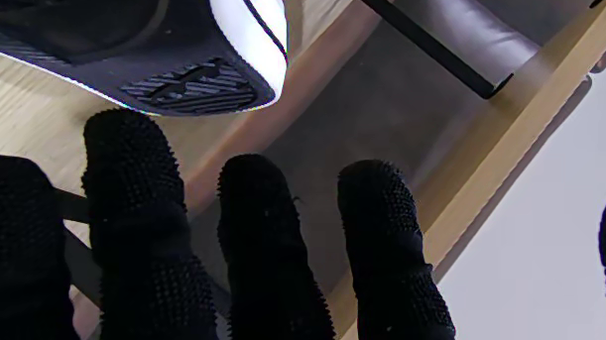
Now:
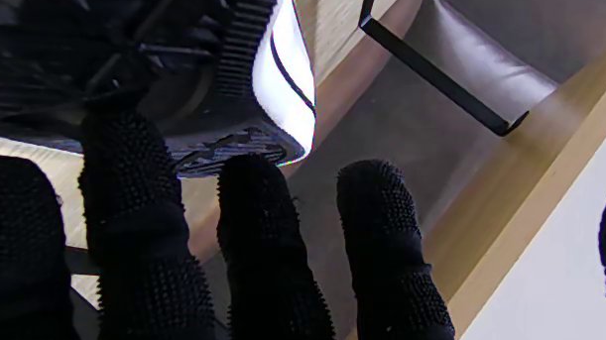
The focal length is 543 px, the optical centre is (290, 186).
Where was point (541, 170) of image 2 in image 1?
[514, 117]
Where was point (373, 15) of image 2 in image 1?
out of view
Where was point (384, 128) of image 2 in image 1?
[372, 91]
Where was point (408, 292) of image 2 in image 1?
on the gripper
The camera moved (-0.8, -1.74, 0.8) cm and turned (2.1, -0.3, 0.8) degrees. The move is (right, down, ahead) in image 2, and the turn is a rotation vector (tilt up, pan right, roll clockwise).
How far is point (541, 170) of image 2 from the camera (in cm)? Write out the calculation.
Same point in image 1: (514, 117)
Lens distortion: small
With the camera's turn undone = (514, 117) rotated by (-2.1, 0.3, -0.8) degrees = (516, 134)
Disparity in y = 134 - 170 = -36 px
Pixels from centre = 134 - 186 = -52 px
Depth = (focal length × move down - pixels from centre × move ahead) / disparity = (543 × (-1.74) - (-52) × 0.8) / (-36) = (-944.82 - (-41.6)) / (-36) = -903.22 / (-36) = 25.1 cm
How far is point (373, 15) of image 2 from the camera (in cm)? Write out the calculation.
Same point in image 1: out of view, so can't triangulate
Depth ≈ 45.6 cm
